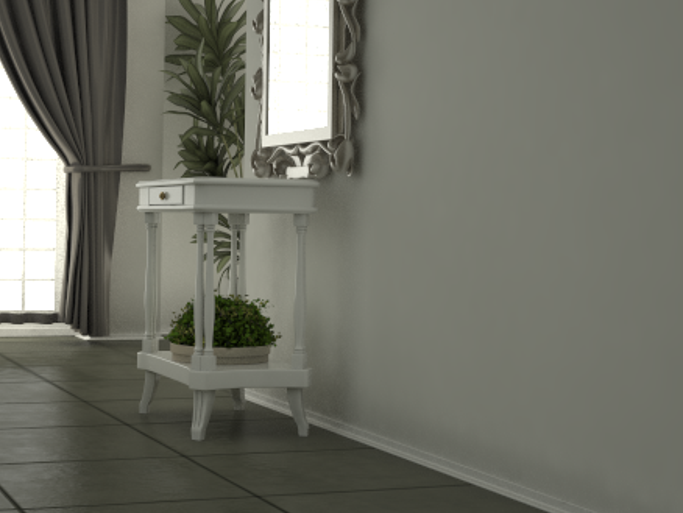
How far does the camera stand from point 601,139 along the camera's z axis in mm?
3176

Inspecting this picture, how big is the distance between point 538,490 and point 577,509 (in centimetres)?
17

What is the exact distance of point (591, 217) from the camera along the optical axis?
321 cm

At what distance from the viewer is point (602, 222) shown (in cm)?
317

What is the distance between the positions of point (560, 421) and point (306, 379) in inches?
46.1

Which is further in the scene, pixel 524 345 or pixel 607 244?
pixel 524 345

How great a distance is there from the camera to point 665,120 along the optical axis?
2.97m

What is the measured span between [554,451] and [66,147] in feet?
14.2

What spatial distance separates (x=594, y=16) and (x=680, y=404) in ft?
2.96

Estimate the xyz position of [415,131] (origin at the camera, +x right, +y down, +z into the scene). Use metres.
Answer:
(0.21, -0.36, 4.00)

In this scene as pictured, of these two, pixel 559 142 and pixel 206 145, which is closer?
pixel 559 142

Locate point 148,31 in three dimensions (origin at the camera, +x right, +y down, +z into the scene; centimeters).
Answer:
(-107, -125, 758)

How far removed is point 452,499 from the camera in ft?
11.2

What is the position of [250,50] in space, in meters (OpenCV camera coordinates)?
(-0.35, -0.79, 5.24)

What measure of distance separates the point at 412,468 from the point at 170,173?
174 inches

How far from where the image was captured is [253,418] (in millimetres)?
4696

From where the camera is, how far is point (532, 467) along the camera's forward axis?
3.44 metres

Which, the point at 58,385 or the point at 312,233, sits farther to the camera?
the point at 58,385

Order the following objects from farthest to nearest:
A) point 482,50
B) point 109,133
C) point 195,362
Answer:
point 109,133
point 195,362
point 482,50

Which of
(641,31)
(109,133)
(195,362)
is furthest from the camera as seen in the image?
(109,133)

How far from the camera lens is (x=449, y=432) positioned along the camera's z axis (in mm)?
3813

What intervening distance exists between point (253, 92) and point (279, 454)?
60.1 inches

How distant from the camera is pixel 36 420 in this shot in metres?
4.52
